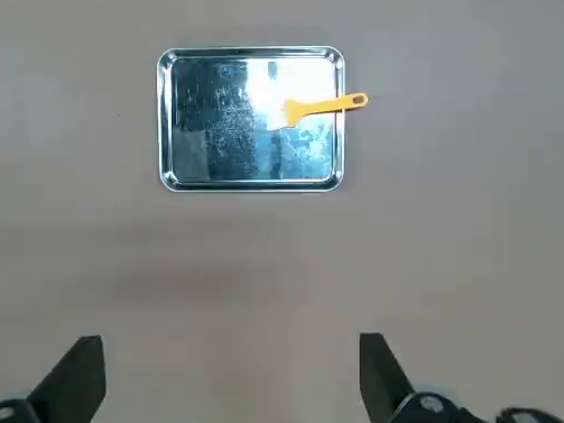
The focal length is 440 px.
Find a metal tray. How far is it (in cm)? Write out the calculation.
Location: (175, 175)
Endpoints: (250, 47), (250, 190)
Span in the image = 190 − 47 = 143 px
Real span ≈ 20.5 cm
Distance from the camera = focal length × real span ÷ span in the image = 440 × 20.5 ÷ 143 = 63.1 cm
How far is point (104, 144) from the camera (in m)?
0.649
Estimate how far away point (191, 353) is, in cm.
67.7
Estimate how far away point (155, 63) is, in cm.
63.4
